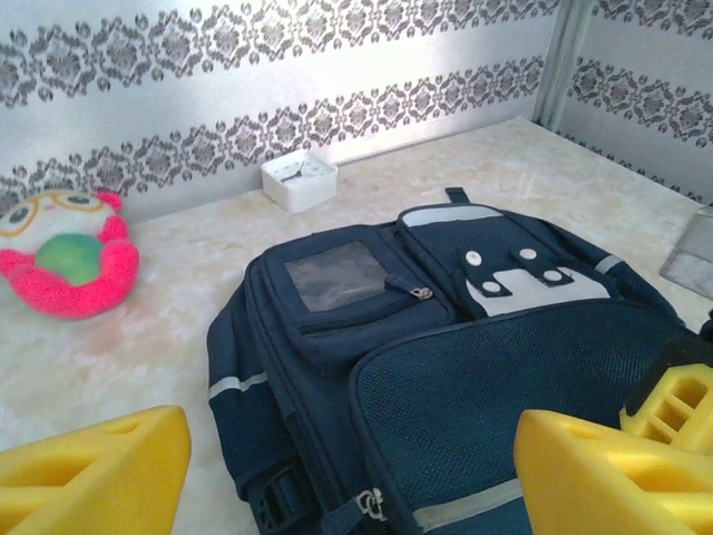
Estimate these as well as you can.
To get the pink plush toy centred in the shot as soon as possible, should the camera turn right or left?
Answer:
left
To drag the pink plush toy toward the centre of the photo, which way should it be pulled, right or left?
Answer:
right
